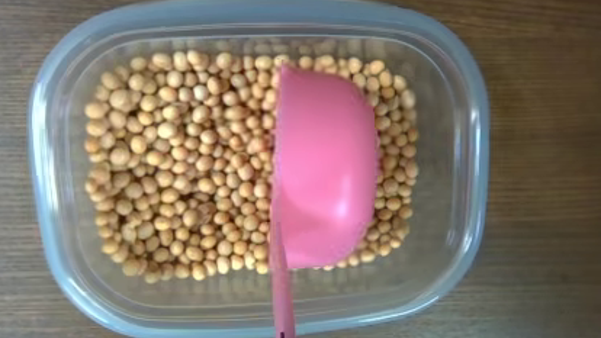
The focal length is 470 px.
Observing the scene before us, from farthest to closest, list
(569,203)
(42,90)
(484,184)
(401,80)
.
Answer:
(569,203), (401,80), (484,184), (42,90)

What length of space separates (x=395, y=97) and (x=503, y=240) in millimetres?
116

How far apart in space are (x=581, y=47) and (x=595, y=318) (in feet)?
0.526

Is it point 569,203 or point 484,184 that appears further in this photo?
point 569,203

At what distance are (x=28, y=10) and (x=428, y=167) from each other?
0.629 feet

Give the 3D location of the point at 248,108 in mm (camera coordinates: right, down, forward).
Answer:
(-22, -26, 203)

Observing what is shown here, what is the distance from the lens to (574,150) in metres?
0.264

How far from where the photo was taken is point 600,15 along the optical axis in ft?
0.848

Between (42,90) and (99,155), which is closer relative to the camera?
(42,90)

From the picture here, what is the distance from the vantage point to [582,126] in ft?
0.866

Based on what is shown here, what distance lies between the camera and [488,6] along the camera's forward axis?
0.248 meters

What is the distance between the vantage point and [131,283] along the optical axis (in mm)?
178

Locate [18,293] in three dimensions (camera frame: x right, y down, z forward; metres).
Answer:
(-0.139, 0.061, 0.225)

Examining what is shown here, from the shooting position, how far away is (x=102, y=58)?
0.533ft

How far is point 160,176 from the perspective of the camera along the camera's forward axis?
196 millimetres

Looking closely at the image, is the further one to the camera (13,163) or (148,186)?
(13,163)

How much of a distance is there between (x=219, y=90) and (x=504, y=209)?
0.559ft

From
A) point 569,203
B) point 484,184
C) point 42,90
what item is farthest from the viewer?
point 569,203

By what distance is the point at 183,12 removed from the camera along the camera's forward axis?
157mm

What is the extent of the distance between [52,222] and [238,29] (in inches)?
3.56

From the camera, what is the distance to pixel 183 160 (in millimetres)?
199

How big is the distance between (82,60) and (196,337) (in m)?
0.102

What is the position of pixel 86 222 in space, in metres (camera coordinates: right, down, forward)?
(-0.078, 0.020, 0.170)
